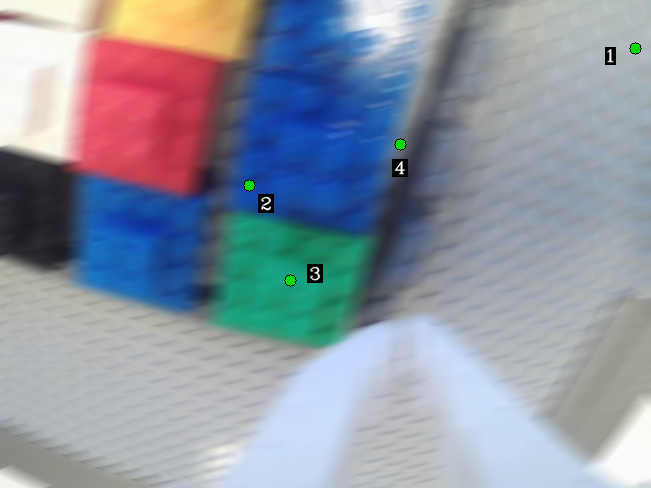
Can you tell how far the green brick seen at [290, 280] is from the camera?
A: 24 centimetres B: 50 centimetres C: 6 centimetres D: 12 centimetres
D
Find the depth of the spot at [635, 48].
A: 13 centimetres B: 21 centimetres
A
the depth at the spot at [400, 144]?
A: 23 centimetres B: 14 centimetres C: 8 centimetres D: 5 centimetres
B
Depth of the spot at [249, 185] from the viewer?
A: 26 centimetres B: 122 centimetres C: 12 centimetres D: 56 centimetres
C
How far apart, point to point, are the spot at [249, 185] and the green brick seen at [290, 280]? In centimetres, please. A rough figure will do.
2 centimetres
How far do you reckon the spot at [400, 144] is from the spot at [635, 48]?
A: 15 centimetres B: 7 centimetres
B
